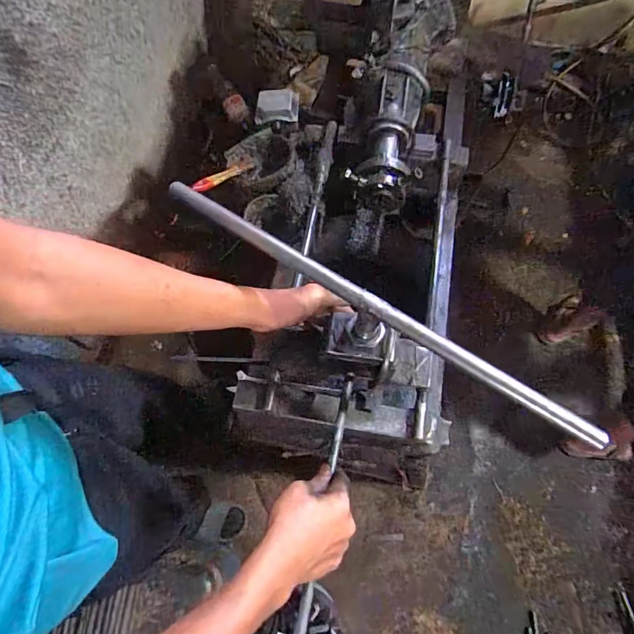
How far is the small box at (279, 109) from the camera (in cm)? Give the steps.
Edges: (255, 106), (299, 106)
Real span ~ 8.8 cm
Span in the image = 299 - 255 = 44 px
Focal length ~ 430 px
Depth = focal length * real span / span in the image = 430 * 8.8 / 44 = 86.0 cm
